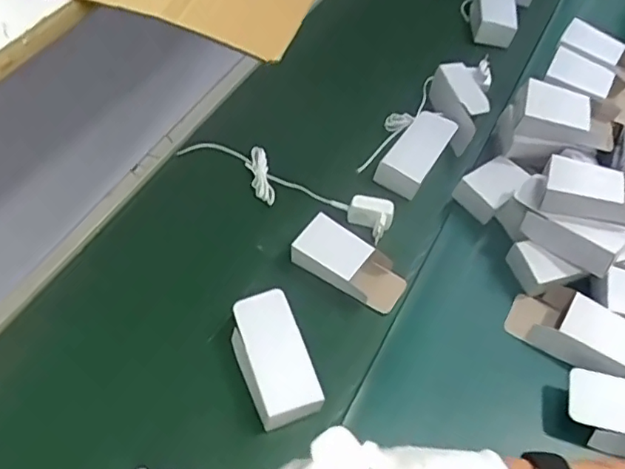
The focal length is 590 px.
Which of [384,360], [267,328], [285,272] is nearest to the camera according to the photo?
[267,328]

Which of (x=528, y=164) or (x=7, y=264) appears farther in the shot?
(x=528, y=164)

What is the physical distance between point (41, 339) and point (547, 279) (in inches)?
24.64

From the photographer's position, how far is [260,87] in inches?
57.76

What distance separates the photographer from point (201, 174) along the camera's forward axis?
2.775ft

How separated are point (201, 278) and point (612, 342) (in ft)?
1.744

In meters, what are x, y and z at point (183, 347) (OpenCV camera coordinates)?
(-0.153, 0.134, 0.695)

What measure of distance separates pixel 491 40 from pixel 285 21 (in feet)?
2.691

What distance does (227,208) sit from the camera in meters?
0.819

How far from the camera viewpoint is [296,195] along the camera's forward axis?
82.9 cm

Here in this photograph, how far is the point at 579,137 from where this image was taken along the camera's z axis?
784mm

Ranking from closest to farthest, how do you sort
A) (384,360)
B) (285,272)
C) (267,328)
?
(267,328) < (285,272) < (384,360)

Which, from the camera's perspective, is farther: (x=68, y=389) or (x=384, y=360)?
(x=384, y=360)

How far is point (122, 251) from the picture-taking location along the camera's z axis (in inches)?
28.12

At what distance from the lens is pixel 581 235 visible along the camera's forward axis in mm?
721

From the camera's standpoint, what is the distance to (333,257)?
744mm

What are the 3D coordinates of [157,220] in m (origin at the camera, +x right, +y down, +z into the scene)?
(-0.204, -0.018, 0.773)

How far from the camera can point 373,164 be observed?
825 millimetres

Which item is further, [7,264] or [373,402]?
[373,402]

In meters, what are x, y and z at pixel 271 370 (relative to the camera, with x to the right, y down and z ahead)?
(-0.046, 0.151, 0.647)

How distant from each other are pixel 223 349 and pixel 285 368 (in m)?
0.090

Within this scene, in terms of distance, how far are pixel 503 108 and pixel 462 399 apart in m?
0.423

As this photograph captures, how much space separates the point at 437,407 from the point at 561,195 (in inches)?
13.97
